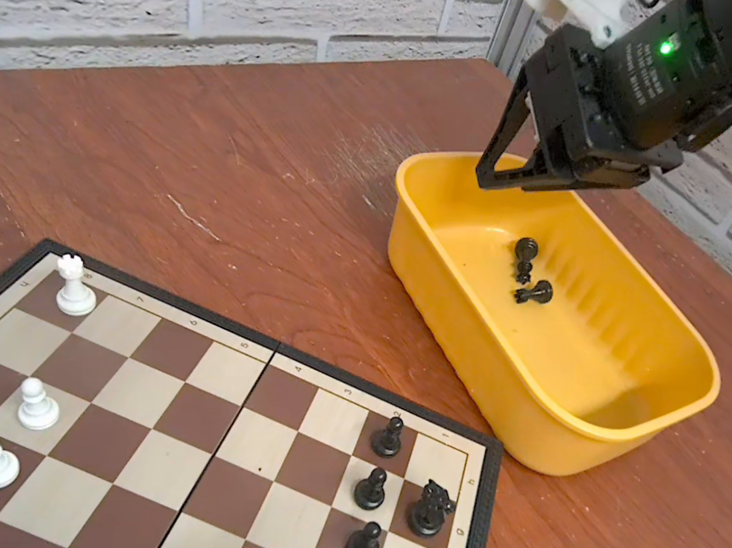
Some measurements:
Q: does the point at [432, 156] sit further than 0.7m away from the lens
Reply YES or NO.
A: NO.
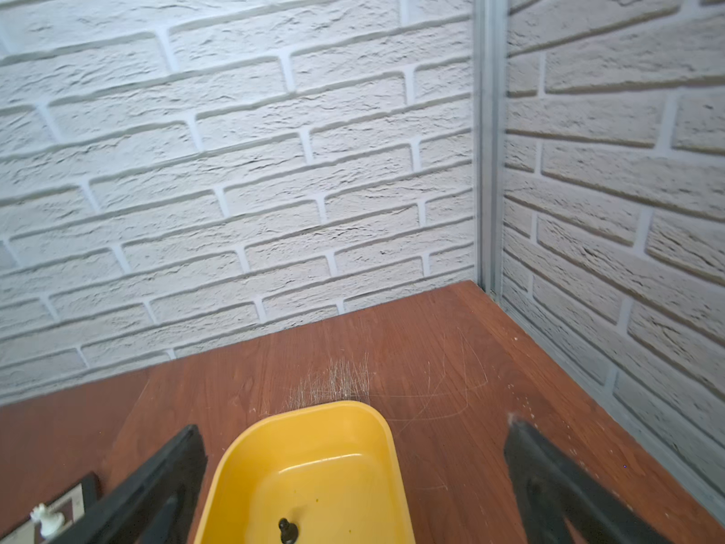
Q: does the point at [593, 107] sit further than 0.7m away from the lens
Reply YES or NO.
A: NO.
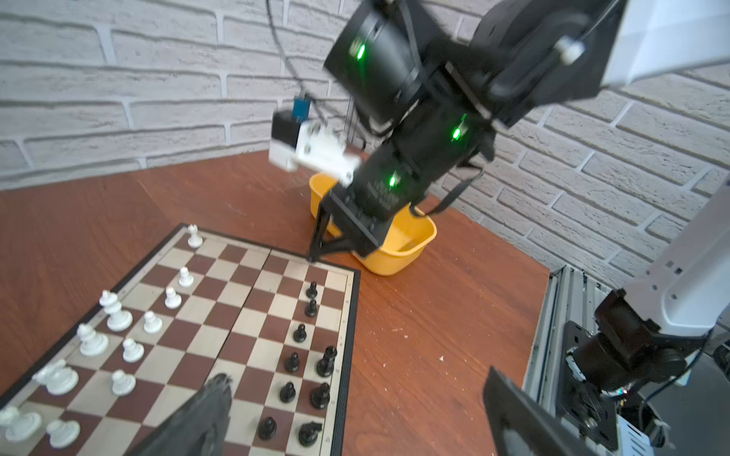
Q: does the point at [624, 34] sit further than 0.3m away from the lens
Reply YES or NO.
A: NO.
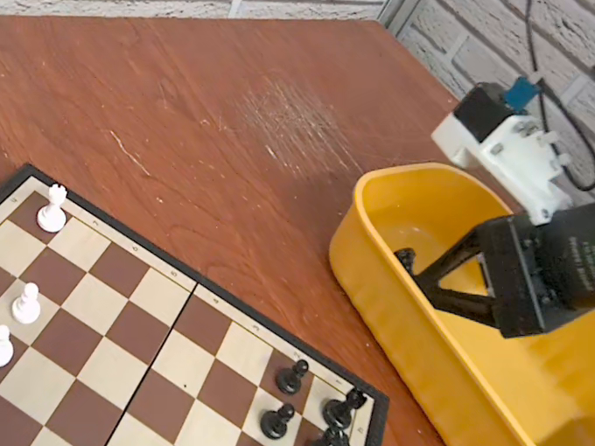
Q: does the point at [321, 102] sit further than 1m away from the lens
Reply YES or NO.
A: NO.
